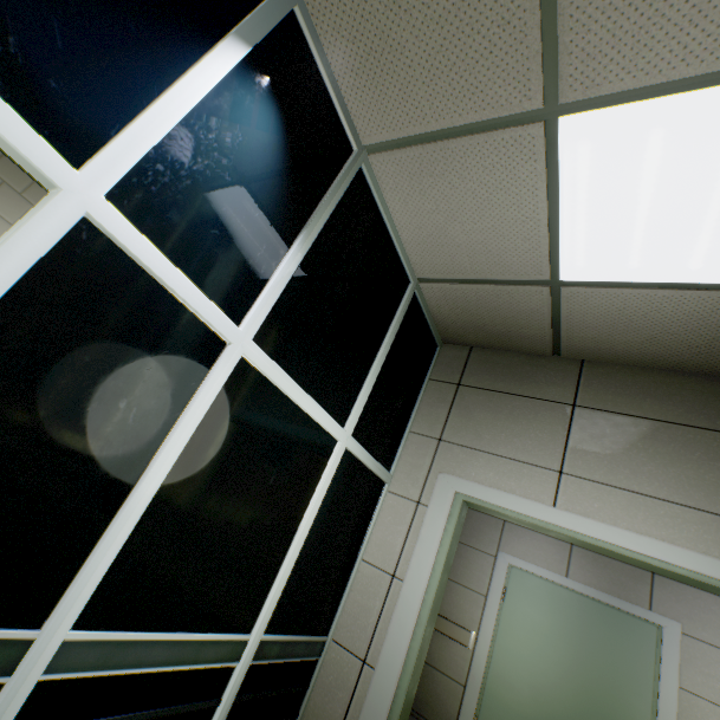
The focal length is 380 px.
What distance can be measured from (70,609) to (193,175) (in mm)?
1414

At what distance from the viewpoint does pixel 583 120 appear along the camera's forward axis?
152 centimetres

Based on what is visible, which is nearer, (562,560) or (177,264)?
(177,264)

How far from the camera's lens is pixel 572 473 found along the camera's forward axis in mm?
2411

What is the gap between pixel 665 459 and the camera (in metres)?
2.26

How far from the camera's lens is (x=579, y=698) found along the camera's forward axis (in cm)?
407

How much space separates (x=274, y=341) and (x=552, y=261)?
5.34 feet

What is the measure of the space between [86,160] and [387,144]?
1.41 metres

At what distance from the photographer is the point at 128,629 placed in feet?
4.29

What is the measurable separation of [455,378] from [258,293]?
78.6 inches

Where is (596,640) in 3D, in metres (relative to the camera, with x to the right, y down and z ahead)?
(2.62, 3.10, 4.26)

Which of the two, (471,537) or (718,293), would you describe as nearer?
(718,293)

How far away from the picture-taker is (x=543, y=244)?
2.08 meters

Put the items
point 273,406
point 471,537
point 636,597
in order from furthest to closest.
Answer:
point 471,537 > point 636,597 > point 273,406

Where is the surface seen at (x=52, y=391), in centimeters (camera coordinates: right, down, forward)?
(-85, 9, 103)

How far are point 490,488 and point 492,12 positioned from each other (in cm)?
243

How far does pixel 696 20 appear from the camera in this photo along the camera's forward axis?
1.18 meters

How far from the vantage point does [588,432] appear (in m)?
2.50

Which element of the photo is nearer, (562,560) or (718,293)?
(718,293)

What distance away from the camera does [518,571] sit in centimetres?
487

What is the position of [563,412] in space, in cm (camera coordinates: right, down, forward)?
(140, 36, 264)

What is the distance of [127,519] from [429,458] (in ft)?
6.77

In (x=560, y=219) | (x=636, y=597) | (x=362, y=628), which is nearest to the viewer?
(x=560, y=219)
